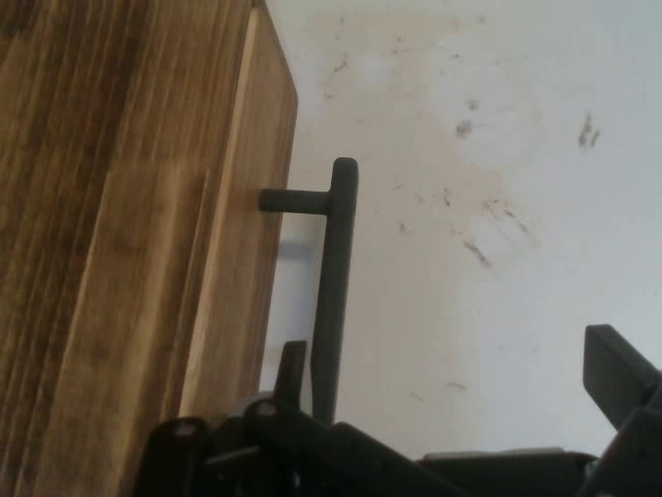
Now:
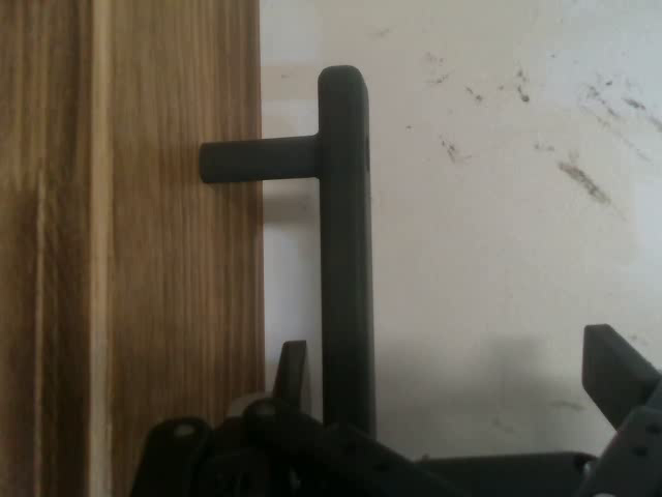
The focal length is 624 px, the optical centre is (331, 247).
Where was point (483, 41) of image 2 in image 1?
[426, 169]
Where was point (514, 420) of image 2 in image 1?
[424, 394]
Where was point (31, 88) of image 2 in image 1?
[208, 132]
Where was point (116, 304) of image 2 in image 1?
[223, 244]
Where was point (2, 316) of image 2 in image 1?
[178, 230]
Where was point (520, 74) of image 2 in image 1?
[446, 189]
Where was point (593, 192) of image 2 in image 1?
[482, 259]
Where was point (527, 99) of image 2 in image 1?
[448, 204]
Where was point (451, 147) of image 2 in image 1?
[401, 225]
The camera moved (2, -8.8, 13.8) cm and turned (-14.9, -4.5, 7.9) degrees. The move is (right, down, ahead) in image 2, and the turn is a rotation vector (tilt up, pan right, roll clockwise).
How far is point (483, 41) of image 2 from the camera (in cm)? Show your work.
Match in image 1: (426, 169)
Lens distortion: small
With the camera's turn undone = (426, 169) rotated by (14.9, 4.5, -7.9) degrees = (461, -25)
Disparity in y = -25 - 41 = -66 px
Pixels from centre = -25 - 247 = -272 px
Depth = (focal length * move down - pixels from centre * move ahead) / disparity = (624 * (-8.8) - (-272) * 13.8) / (-66) = (-5491.2 - (-3753.6)) / (-66) = -1737.6 / (-66) = 26.3 cm
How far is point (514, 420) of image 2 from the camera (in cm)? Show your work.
Match in image 1: (424, 394)
Lens distortion: small
With the camera's turn undone = (424, 394) rotated by (14.9, 4.5, -7.9) degrees = (480, 213)
Disparity in y = 213 - 420 = -207 px
Pixels from centre = 213 - 247 = -34 px
Depth = (focal length * move down - pixels from centre * move ahead) / disparity = (624 * (-8.8) - (-34) * 13.8) / (-207) = (-5491.2 - (-469.2)) / (-207) = -5022 / (-207) = 24.3 cm
